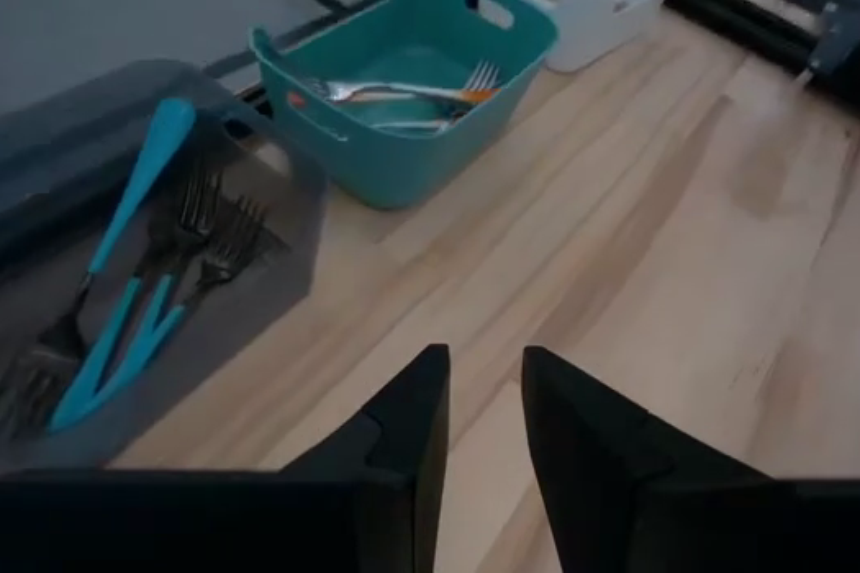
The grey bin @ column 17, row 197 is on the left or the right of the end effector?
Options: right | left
left

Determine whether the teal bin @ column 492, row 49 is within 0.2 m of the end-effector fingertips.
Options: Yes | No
No

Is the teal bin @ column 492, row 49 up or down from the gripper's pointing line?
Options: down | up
up

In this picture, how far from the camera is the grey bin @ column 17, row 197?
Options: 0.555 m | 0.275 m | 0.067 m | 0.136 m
0.275 m

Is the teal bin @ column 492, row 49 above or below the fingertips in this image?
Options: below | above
above

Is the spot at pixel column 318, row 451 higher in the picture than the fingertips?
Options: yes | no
no

